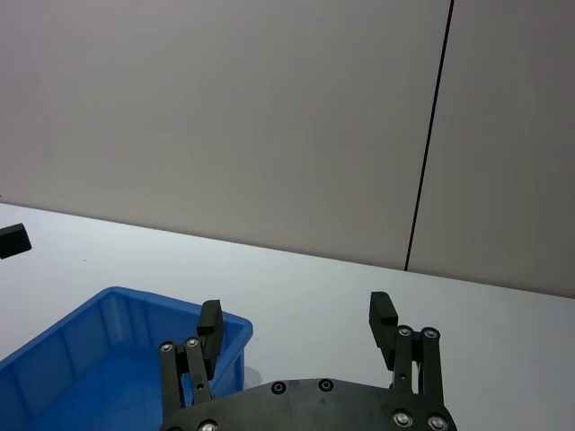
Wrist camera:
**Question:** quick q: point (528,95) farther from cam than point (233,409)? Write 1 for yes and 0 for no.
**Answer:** 1

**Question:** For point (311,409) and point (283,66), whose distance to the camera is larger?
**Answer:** point (283,66)

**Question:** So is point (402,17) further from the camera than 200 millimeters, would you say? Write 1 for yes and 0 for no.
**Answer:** 1

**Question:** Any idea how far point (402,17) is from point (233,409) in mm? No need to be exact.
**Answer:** 498 millimeters

